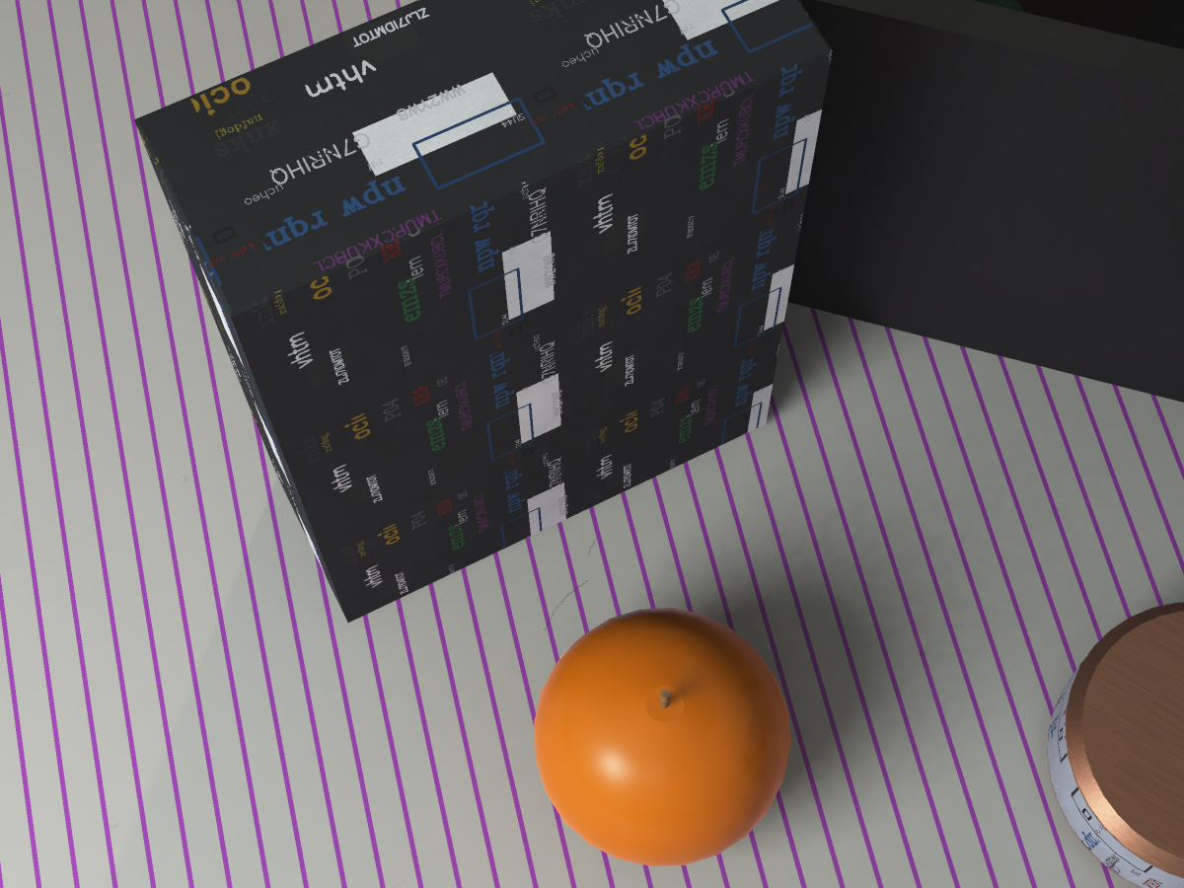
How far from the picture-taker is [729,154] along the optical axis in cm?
48.8

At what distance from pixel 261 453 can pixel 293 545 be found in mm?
34

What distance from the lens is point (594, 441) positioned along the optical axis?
1.991 feet

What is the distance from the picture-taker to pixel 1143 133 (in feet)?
1.77

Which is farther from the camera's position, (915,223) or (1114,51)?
(915,223)

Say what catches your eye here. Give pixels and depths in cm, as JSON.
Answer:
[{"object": "box", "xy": [497, 259], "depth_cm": 47.7}]

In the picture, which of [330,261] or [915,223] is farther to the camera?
[915,223]

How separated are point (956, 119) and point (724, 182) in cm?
9.5

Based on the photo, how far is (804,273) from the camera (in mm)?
664

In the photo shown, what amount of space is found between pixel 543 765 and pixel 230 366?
18.8 cm

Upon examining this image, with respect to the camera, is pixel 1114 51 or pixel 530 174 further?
pixel 1114 51

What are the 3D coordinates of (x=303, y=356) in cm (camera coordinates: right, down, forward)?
(-6.8, -2.0, 47.3)

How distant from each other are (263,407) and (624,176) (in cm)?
10.5

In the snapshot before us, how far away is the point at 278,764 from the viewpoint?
2.045 feet

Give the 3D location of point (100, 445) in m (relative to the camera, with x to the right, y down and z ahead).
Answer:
(-0.162, 0.000, 0.666)

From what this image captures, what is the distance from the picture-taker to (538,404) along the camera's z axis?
0.56m

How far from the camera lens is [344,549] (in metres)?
0.59

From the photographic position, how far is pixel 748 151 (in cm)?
49.1
